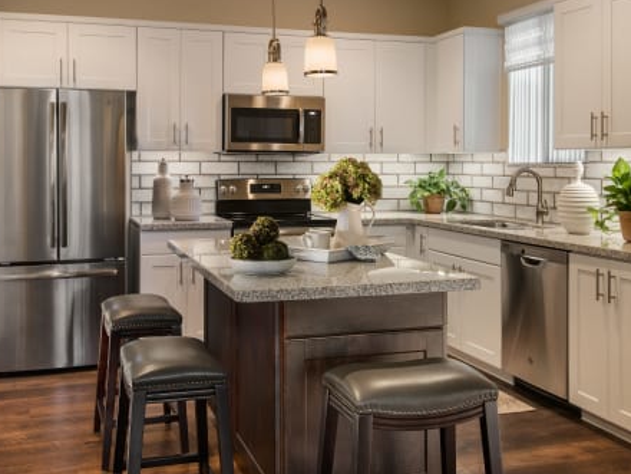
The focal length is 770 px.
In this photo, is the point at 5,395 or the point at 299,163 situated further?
the point at 299,163

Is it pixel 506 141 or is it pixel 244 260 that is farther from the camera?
pixel 506 141

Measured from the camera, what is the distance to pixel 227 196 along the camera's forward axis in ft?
18.6

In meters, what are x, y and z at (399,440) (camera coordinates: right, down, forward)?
(0.29, 0.71, 2.70)

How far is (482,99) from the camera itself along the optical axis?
5.53 metres

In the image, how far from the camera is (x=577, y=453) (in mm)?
3526

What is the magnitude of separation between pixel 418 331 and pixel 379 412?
0.64 m

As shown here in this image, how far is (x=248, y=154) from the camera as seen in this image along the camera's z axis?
5.79 metres

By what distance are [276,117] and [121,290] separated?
1657 millimetres

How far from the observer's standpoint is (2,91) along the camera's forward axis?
4.52m

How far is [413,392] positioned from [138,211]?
3.81m

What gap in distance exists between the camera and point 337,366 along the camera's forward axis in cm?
250

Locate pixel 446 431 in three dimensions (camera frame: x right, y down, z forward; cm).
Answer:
(44, 65, 261)

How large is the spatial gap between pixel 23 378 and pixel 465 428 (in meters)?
2.64

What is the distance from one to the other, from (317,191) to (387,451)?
3.32 feet

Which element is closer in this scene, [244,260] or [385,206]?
[244,260]

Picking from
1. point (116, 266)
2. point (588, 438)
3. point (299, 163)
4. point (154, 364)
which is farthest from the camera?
point (299, 163)

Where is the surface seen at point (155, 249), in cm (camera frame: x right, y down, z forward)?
(-103, 8, 490)

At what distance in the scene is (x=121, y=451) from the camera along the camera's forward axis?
265cm

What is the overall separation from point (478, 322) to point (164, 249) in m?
2.03

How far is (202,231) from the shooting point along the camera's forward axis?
503 cm

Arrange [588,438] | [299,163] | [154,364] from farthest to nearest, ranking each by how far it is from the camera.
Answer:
1. [299,163]
2. [588,438]
3. [154,364]

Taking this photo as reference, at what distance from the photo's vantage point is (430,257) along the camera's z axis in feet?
17.4
